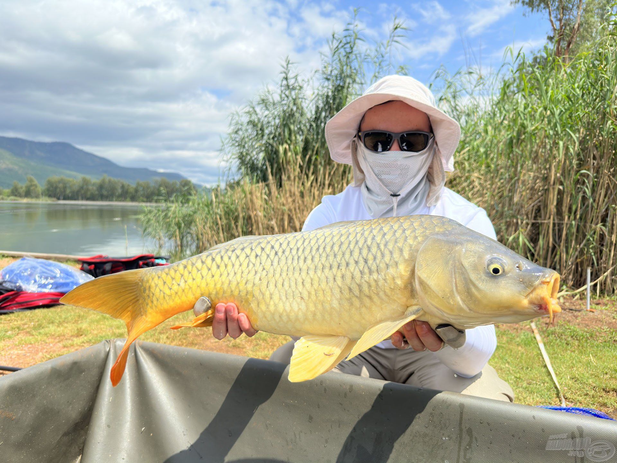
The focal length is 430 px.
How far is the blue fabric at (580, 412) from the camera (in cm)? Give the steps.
Endpoints: (536, 406), (613, 419)
True size ≈ 23.2 cm
Size in the image = √((613 - 536)² + (419 - 406)²) = 78 px
Depth = focal length · true size / size in the image = 430 · 23.2 / 78 = 127.9 cm
